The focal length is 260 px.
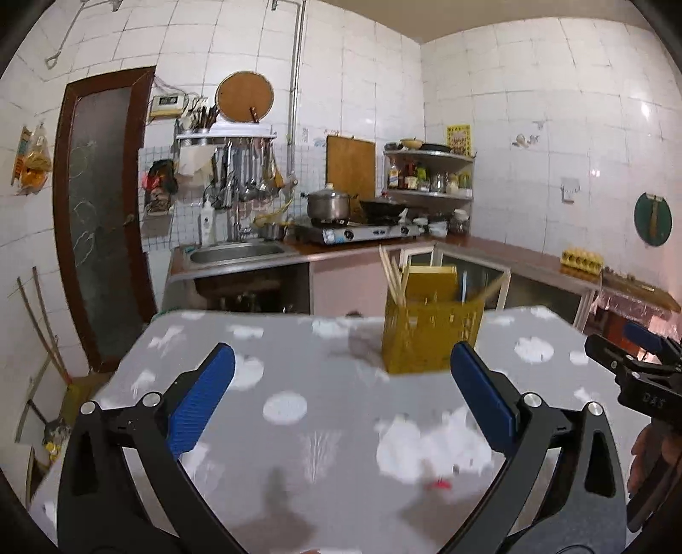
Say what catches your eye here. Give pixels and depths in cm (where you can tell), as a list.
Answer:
- egg tray (582,258)
- yellow utensil holder (431,336): 39.0 cm
- grey cloud-patterned table (298,383): 38.0 cm
- door (102,222)
- pot (328,204): 138.8 cm
- sink (237,252)

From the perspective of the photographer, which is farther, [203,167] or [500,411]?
[203,167]

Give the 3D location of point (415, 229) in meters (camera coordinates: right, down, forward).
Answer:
(0.485, -0.277, 1.652)

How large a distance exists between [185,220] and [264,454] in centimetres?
143.1

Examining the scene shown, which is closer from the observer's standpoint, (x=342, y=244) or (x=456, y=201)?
(x=342, y=244)

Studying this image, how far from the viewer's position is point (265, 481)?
20.8cm

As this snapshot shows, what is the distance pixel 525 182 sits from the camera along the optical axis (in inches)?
59.57

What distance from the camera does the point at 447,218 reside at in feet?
6.758

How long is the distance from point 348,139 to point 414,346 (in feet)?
5.666

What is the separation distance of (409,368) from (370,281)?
3.630 ft

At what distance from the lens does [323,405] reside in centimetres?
33.8

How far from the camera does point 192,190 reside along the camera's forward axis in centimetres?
128.7

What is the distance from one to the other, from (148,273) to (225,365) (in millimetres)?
1581

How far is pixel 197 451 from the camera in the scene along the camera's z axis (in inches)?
8.89

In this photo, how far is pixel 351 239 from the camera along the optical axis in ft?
4.441

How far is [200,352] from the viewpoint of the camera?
0.419 m

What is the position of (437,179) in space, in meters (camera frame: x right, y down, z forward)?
(0.750, -0.722, 1.876)

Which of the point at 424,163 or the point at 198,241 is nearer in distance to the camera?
the point at 198,241
